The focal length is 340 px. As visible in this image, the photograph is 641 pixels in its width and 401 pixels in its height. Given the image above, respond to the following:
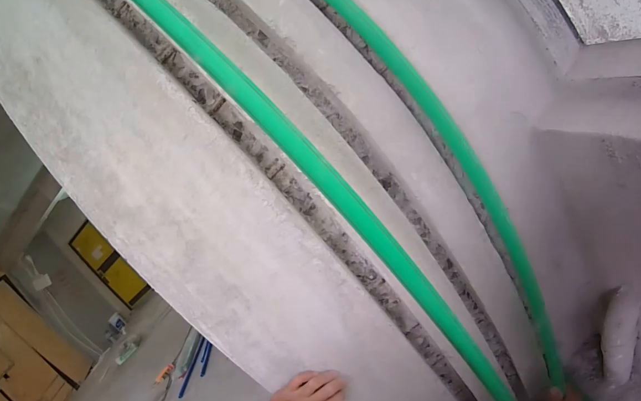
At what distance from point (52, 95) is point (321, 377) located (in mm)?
565

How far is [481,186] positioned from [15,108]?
666 mm

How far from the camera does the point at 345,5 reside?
357mm

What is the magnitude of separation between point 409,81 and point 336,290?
28.3 cm

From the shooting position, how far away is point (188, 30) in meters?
0.279

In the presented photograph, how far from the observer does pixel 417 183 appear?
0.432 meters

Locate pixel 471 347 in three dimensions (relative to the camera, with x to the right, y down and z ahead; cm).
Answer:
(19.4, 17.6, 36.6)

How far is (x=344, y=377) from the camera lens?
1.588ft

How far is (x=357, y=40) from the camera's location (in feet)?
1.356

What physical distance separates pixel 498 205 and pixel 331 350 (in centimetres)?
31.1

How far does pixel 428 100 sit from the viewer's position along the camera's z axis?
0.381m

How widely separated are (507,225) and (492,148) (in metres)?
0.107

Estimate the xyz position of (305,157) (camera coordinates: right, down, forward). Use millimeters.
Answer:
(-13, -40, 313)

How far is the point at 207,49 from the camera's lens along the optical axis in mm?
284

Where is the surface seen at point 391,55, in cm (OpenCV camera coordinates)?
(8.8, -16.9, 37.0)

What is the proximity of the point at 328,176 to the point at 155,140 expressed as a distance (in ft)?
0.752

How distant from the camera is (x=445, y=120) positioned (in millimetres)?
385

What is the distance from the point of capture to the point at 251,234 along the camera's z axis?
0.424 metres
